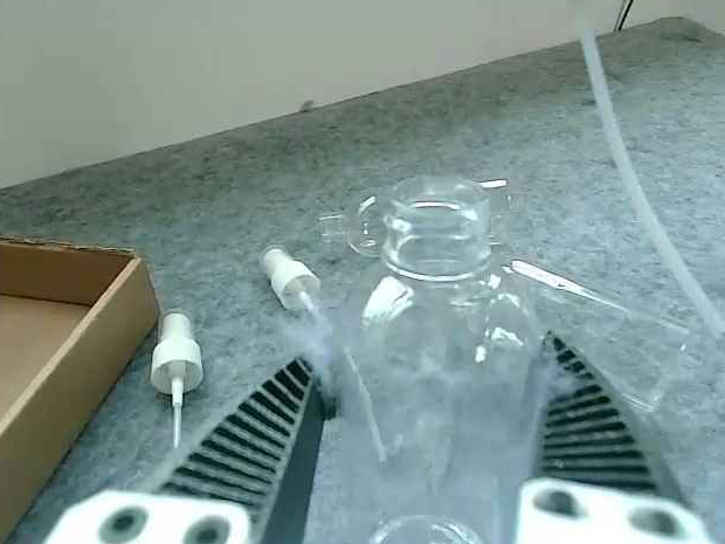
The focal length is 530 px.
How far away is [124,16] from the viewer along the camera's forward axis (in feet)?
1.239

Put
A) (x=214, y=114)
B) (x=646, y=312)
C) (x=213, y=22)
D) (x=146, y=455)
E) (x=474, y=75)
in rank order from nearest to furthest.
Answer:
(x=146, y=455), (x=646, y=312), (x=213, y=22), (x=214, y=114), (x=474, y=75)

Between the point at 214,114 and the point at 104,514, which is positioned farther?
the point at 214,114

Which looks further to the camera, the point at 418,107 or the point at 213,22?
the point at 418,107

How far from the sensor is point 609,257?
1.029 ft

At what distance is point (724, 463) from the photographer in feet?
0.708

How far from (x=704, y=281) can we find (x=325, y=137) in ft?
0.946

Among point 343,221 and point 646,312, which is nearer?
point 646,312

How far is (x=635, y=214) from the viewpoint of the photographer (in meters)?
0.345

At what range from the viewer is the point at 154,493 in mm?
84

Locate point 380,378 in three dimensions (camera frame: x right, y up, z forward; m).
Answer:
(0.004, -0.024, 0.118)

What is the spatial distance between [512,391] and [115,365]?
0.679ft

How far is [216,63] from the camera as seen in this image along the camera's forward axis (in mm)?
427

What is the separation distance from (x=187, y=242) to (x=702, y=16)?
2.269ft

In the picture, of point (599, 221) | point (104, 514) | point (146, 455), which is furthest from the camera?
point (599, 221)

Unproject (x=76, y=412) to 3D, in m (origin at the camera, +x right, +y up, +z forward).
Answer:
(-0.124, -0.061, 0.230)

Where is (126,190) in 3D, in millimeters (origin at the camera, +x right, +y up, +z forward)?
(-175, 61, 392)

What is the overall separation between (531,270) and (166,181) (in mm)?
271

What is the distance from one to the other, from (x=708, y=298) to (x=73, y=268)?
34.0cm

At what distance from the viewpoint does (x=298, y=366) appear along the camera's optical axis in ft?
0.398

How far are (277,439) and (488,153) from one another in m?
0.354

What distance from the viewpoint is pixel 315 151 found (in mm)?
424

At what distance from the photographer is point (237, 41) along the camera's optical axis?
1.393 feet
